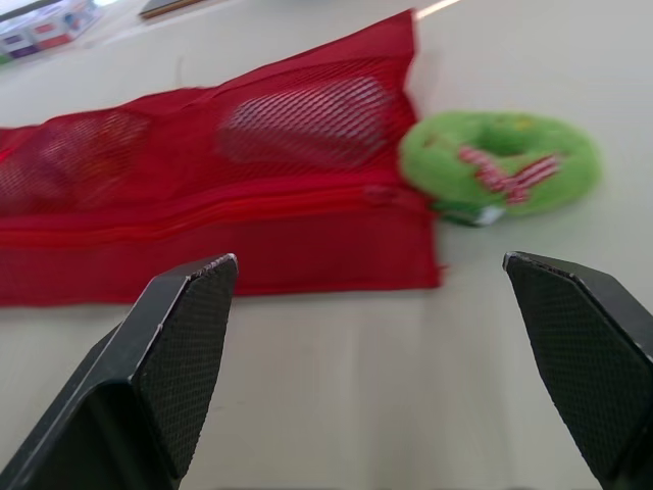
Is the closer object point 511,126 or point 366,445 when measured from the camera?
point 366,445

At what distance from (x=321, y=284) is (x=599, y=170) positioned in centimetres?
11.7

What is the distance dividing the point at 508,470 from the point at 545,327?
0.046 meters

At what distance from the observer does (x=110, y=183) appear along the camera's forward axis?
225 mm

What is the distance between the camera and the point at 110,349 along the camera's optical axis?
6.0 centimetres

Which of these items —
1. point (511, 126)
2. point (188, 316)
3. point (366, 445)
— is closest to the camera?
point (188, 316)

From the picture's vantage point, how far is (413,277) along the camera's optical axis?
0.155 metres

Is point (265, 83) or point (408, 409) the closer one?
point (408, 409)

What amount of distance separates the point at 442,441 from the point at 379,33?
0.721 feet

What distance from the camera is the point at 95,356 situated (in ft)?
0.197

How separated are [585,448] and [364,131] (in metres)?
0.154

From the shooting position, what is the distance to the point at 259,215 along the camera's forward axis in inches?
6.57

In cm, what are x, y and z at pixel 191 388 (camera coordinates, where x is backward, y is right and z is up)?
(-7.0, -2.4, -2.5)

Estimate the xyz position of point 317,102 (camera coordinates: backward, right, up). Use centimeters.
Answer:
(-20.2, -0.6, 7.3)

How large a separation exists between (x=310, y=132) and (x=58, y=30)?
1.978 ft

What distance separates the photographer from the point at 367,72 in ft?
0.689

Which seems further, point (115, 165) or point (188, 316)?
point (115, 165)

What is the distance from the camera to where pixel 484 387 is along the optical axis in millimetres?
119

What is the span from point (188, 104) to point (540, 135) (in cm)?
20.5

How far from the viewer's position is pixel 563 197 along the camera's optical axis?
0.151 m

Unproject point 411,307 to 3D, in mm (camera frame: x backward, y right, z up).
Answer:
(-145, 30, -22)

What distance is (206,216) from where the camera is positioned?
0.568 ft

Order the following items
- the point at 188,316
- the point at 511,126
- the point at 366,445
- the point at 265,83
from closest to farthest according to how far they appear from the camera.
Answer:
the point at 188,316 → the point at 366,445 → the point at 511,126 → the point at 265,83
